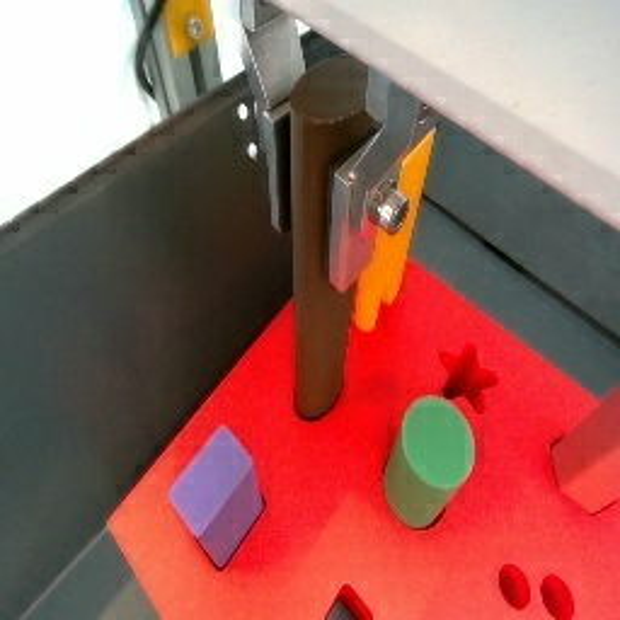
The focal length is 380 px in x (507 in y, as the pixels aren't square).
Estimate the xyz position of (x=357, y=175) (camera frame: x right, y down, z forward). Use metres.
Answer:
(0.016, -0.030, 0.114)

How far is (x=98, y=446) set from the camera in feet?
0.739

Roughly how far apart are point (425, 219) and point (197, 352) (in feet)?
0.794

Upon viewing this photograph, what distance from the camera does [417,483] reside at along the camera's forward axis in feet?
0.539

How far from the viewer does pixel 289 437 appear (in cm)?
22.1

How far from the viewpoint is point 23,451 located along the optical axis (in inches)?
7.73

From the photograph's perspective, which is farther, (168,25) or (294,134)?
(168,25)

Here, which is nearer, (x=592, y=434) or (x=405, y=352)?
(x=592, y=434)

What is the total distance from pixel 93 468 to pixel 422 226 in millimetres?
313

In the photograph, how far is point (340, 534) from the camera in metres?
0.197

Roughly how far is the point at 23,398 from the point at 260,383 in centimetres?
12.4

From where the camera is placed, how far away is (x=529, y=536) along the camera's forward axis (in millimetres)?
195

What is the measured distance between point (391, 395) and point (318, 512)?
0.069 m

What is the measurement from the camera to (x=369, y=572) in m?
0.189

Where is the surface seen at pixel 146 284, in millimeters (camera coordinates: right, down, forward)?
(-90, -11, 218)

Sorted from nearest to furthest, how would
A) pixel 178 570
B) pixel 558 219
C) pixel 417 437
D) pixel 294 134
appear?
1. pixel 294 134
2. pixel 417 437
3. pixel 178 570
4. pixel 558 219

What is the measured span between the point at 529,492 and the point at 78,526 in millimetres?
265

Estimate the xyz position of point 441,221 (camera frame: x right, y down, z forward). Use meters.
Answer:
(0.137, -0.065, 0.372)

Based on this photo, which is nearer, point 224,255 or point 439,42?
point 439,42

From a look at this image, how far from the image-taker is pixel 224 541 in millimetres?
174

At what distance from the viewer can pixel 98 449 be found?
0.225 meters

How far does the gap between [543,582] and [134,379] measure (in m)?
0.240

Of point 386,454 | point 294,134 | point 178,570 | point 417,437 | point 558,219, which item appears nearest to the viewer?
point 294,134
